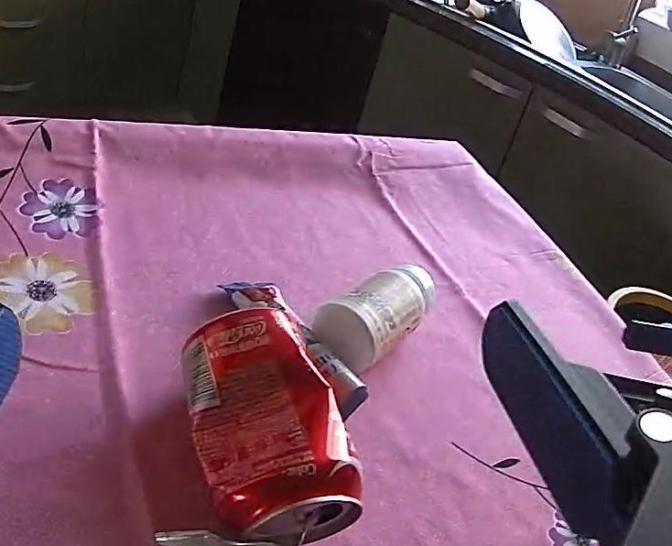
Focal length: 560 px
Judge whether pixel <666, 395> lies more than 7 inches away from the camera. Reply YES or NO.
YES

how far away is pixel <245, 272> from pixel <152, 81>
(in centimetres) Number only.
173.0

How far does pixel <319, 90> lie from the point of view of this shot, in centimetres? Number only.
144.1

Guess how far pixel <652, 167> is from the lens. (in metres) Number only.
0.864

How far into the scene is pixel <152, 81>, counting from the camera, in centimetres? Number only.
187.6

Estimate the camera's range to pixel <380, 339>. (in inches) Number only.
13.1

